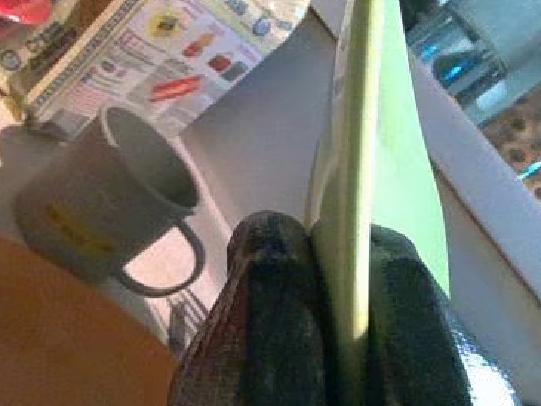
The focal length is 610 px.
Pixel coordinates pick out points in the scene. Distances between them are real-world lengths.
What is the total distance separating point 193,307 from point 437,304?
1.226ft

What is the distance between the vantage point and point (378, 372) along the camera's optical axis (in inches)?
2.47

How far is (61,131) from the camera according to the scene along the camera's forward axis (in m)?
0.423

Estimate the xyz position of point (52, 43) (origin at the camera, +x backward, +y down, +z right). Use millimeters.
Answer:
(-408, -110, -150)

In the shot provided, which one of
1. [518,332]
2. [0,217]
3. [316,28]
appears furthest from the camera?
[316,28]

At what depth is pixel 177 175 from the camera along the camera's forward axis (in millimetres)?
390

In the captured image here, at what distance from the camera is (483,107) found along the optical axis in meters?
0.563

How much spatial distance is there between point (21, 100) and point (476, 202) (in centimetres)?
31.9

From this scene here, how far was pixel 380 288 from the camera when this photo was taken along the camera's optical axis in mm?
69

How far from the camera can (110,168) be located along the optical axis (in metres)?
0.321

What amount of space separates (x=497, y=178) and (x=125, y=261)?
247mm

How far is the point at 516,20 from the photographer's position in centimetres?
54.5

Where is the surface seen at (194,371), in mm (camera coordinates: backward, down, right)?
(-65, 18, -8)

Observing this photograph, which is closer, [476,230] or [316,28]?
[476,230]

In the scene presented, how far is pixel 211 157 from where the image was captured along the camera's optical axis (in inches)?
21.01

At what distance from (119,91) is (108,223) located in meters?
0.129

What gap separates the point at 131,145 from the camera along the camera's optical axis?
1.223 feet

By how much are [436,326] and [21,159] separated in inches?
14.68

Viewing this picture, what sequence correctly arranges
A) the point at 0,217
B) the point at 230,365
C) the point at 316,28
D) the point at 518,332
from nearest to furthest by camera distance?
the point at 230,365
the point at 0,217
the point at 518,332
the point at 316,28

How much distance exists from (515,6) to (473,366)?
0.561 meters

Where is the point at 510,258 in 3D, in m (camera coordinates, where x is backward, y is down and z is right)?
(-0.389, 0.036, 0.156)

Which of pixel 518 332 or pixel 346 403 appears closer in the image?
pixel 346 403
